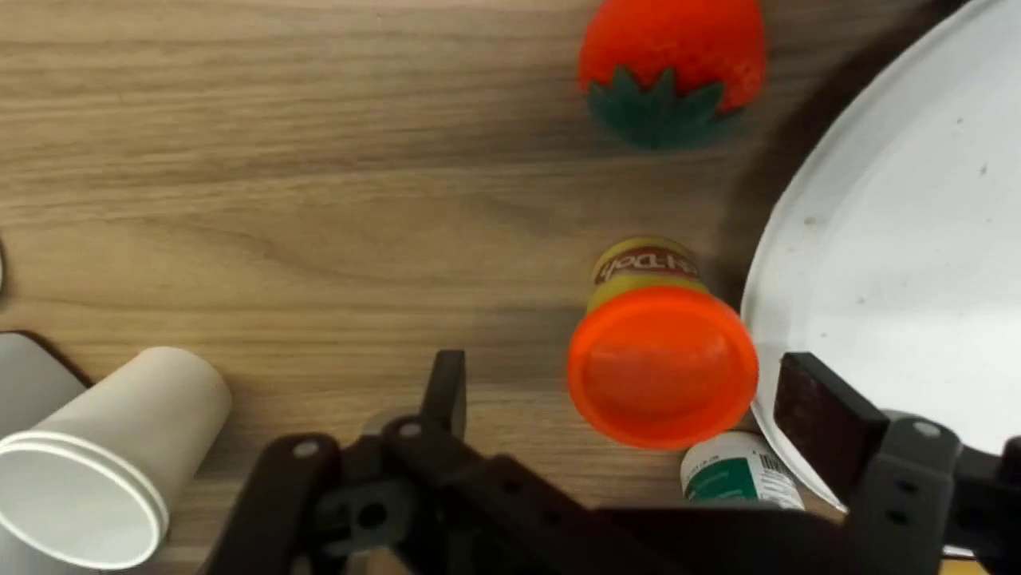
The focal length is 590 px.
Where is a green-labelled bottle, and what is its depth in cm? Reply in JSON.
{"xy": [738, 473], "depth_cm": 21.3}
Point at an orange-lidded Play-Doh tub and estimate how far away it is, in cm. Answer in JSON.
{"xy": [664, 366], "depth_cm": 15.1}
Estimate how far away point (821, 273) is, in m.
0.183
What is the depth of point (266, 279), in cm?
22.2
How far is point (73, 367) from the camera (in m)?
0.255
